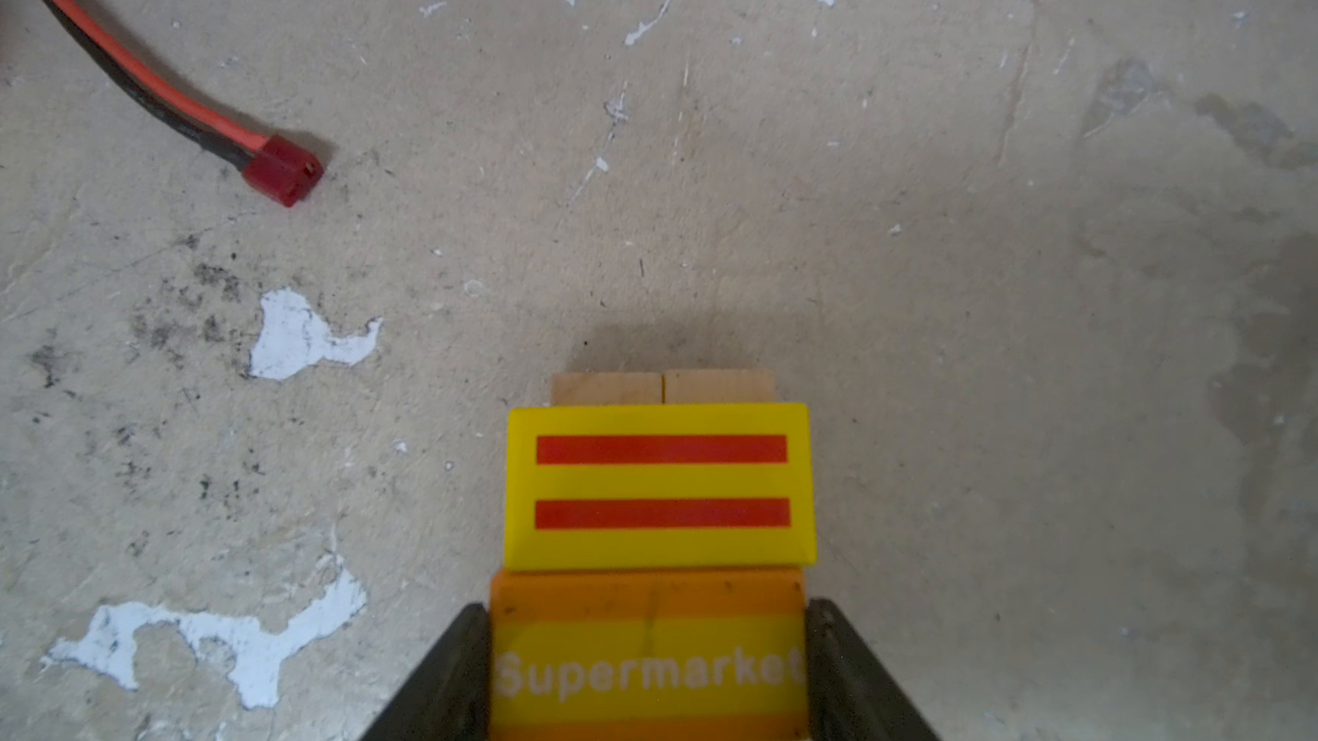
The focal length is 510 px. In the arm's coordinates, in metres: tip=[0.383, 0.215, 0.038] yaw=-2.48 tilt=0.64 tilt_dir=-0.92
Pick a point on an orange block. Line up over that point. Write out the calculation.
Orange block: at (647, 678)
Spot straight below the gripper: (635, 635)
Offset right in the picture: about 0.002 m
Offset up in the picture: about -0.005 m
Picture right, in the arm's axes = (cos(yaw), sin(yaw)) = (cos(-2.48), sin(-2.48)) = (-0.789, -0.614)
Picture up, in the arm's axes = (-sin(yaw), cos(yaw)) = (0.614, -0.789)
Move = offset right * picture right + offset up * picture up = 0.002 * (-0.789, -0.614) + (-0.005) * (0.614, -0.789) = (-0.005, 0.003) m
New position = tip + move = (0.383, 0.215) + (-0.005, 0.003) = (0.378, 0.218) m
Length of the move = sqrt((-0.005)^2 + 0.003^2) = 0.006 m
Lined up already (within 0.02 m)? 0.006 < 0.02, so yes
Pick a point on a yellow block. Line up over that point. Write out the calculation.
Yellow block: at (660, 485)
Spot straight below the gripper: (635, 635)
Offset right in the picture: about 0.005 m
Offset up in the picture: about 0.026 m
Picture right, in the arm's axes = (cos(yaw), sin(yaw)) = (cos(-2.48), sin(-2.48)) = (-0.789, -0.614)
Picture up, in the arm's axes = (-sin(yaw), cos(yaw)) = (0.614, -0.789)
Move = offset right * picture right + offset up * picture up = 0.005 * (-0.789, -0.614) + 0.026 * (0.614, -0.789) = (0.012, -0.024) m
New position = tip + move = (0.383, 0.215) + (0.012, -0.024) = (0.395, 0.191) m
Length of the move = sqrt(0.012^2 + (-0.024)^2) = 0.027 m
Lined up already (within 0.02 m)? 0.027 >= 0.02, so no
